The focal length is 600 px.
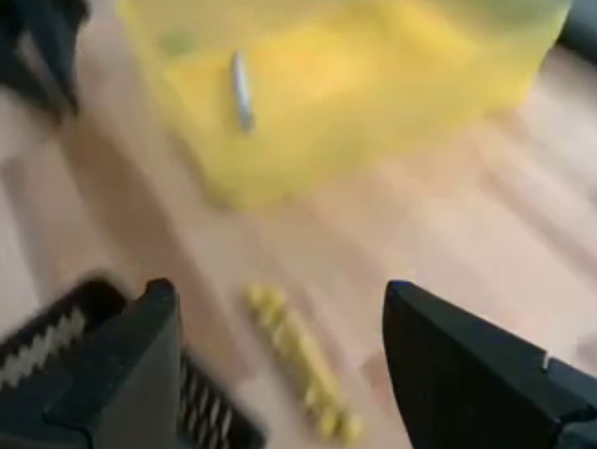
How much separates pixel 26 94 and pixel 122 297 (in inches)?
3.84

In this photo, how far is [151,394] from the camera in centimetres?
7.7

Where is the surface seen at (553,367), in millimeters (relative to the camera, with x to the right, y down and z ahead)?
(31, 17, 77)

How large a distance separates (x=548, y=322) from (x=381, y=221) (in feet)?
0.334

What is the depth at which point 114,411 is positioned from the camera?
62mm

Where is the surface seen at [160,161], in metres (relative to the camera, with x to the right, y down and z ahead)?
(-0.093, -0.043, 0.394)

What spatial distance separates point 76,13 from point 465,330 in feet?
0.774

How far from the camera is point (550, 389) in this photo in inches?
2.78

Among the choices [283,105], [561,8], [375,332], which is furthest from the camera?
[283,105]

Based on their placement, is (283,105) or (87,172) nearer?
(87,172)

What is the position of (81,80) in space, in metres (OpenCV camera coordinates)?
(-0.173, -0.115, 0.455)

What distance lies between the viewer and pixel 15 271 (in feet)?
1.098

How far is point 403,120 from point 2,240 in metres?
0.257

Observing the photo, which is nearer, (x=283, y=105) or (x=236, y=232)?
(x=236, y=232)

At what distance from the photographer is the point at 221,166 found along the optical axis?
1.115 ft

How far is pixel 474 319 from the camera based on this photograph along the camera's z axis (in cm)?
9.2

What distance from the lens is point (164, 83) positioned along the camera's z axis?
38.2 cm

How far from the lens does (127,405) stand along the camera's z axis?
6.6 centimetres

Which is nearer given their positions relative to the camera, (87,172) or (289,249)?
(289,249)

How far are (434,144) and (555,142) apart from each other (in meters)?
0.076

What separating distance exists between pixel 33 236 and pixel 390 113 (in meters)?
0.229

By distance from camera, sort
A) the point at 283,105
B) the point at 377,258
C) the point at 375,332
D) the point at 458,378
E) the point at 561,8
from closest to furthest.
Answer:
the point at 458,378 < the point at 375,332 < the point at 377,258 < the point at 561,8 < the point at 283,105

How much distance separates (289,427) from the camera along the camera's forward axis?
27.8cm
